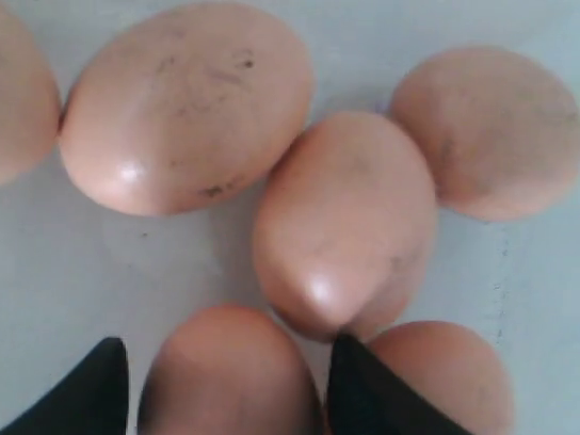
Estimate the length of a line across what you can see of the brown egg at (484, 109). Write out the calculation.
Real size ~ 4.5 cm
Edge pixels: (450, 50), (541, 209)
Size in pixels = sqrt((541 - 450)**2 + (209 - 50)**2) = 183 px
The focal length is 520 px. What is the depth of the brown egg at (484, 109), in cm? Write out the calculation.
Depth = focal length * real size / size in pixels = 520 * 4.5 / 183 = 12.8 cm
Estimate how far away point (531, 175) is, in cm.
12.4
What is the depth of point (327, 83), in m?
0.16
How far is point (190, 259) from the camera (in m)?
0.15
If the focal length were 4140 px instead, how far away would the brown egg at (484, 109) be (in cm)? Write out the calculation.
Depth = focal length * real size / size in pixels = 4140 * 4.5 / 183 = 101.8 cm
